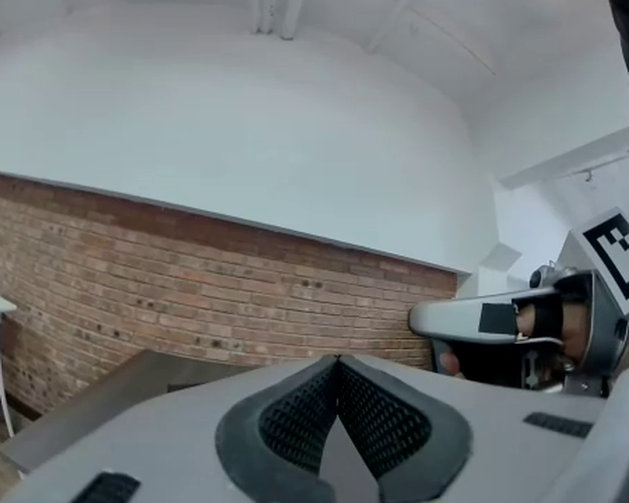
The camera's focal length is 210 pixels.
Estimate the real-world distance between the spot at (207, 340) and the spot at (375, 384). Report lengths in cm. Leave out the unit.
102.1
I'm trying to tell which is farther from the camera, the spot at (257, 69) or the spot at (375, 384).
spot at (257, 69)
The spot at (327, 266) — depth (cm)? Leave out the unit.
108.1
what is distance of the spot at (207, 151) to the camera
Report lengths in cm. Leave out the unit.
86.4
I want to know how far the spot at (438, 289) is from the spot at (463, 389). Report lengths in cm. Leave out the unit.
142.3
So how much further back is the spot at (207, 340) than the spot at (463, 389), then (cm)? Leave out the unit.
82.4
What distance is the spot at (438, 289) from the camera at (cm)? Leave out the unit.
124.4
